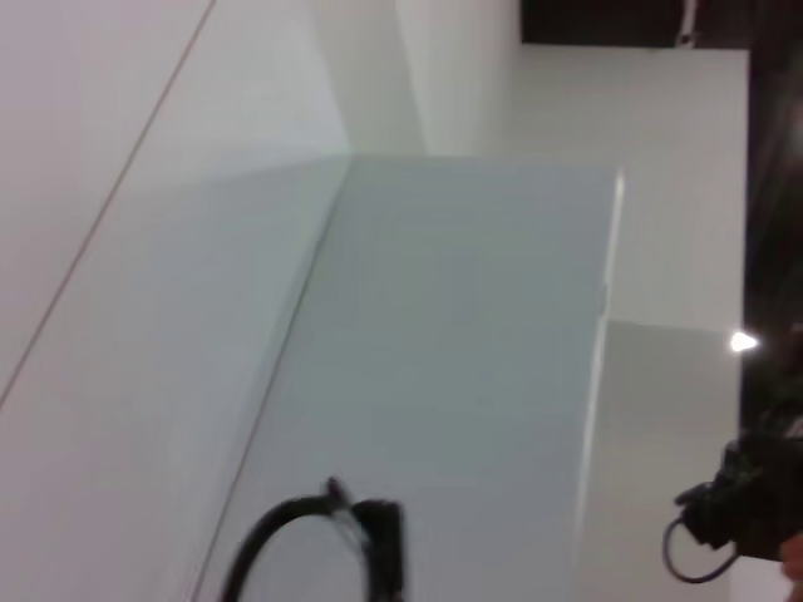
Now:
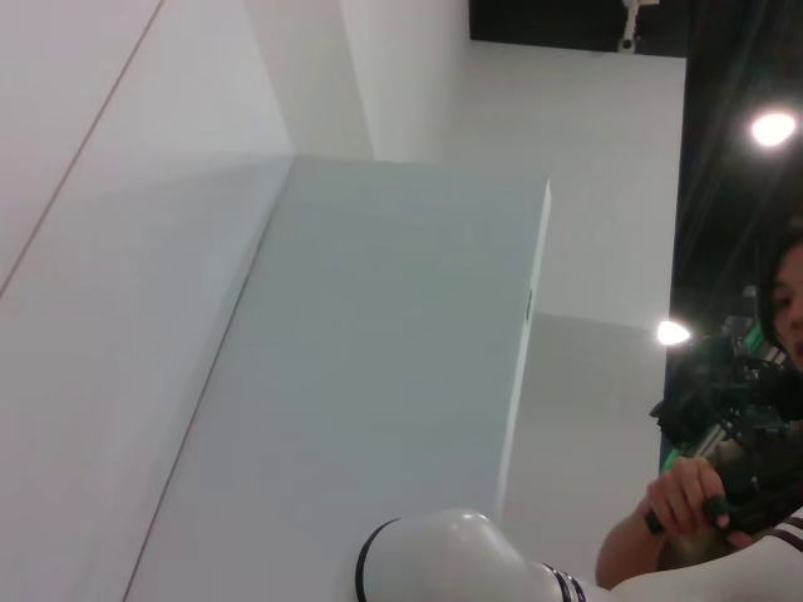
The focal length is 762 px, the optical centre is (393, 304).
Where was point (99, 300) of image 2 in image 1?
[162, 299]
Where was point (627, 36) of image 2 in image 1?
[685, 32]
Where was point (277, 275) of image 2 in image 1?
[338, 276]
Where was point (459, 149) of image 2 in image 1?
[513, 153]
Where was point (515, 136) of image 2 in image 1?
[570, 137]
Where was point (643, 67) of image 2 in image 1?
[701, 62]
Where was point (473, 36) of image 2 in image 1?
[525, 39]
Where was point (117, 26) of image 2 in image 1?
[175, 17]
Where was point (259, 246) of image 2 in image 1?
[318, 247]
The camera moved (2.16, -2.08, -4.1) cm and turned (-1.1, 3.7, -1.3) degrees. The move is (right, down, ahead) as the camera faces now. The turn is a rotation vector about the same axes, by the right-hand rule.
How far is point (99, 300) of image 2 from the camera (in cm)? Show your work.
In image 1: (162, 299)
Lens distortion: small
Corrected for the turn = (162, 299) rotated by (1.1, -3.7, 1.3) degrees = (107, 278)
Disparity in y = 278 − 300 = -22 px
Pixels from centre = 278 − 304 = -26 px
Depth = (focal length × move down − pixels from centre × move ahead) / disparity = (762 × (-2.08) − (-26) × (-4.1)) / (-22) = (-1584.96 − 106.6) / (-22) = -1691.56 / (-22) = 76.9 cm
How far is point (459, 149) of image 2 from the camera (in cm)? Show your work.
In image 1: (513, 153)
Lens distortion: small
Corrected for the turn = (513, 153) rotated by (1.1, -3.7, 1.3) degrees = (467, 141)
Disparity in x = 467 − 459 = 8 px, too small to triangulate
Estimated depth ≈ 266.6 cm
